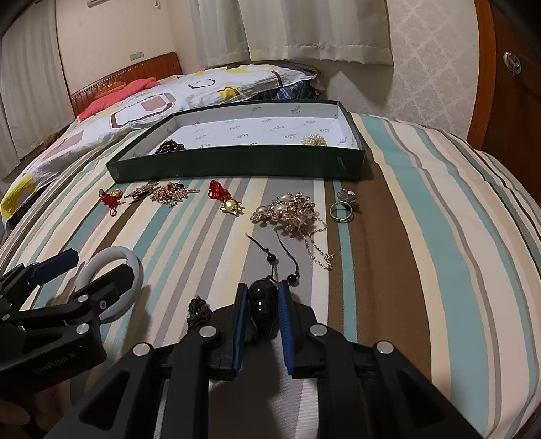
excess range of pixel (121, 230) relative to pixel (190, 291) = 52 mm
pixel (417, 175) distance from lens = 212 mm
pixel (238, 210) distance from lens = 182 mm
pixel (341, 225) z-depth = 162 mm
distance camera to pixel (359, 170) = 197 mm
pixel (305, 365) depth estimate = 61 mm
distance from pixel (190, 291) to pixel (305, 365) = 94 mm
